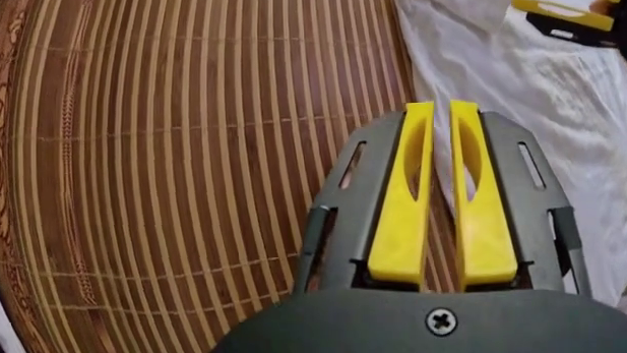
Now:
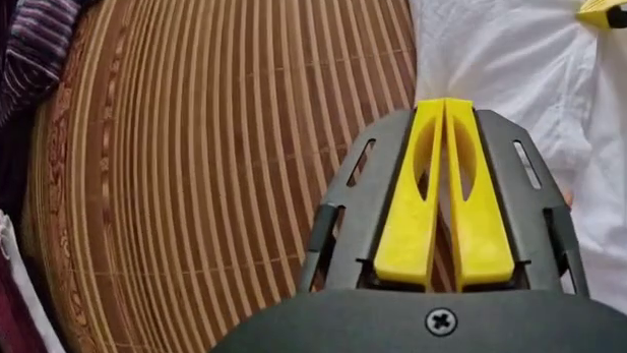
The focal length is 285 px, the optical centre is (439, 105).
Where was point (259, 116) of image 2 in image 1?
out of view
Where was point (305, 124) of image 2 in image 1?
out of view
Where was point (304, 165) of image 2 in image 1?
out of view
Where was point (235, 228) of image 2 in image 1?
[246, 11]
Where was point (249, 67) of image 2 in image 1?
out of view
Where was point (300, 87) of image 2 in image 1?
out of view
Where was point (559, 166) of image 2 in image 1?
[481, 47]
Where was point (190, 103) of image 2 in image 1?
out of view
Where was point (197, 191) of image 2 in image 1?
out of view
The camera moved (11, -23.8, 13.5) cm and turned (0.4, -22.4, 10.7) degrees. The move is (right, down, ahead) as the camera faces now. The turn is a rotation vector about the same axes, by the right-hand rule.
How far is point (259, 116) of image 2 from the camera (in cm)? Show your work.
Same point in image 1: out of view, so can't triangulate
Depth ≈ 33.7 cm
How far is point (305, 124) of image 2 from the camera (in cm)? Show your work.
Same point in image 1: out of view, so can't triangulate
Depth ≈ 34.9 cm
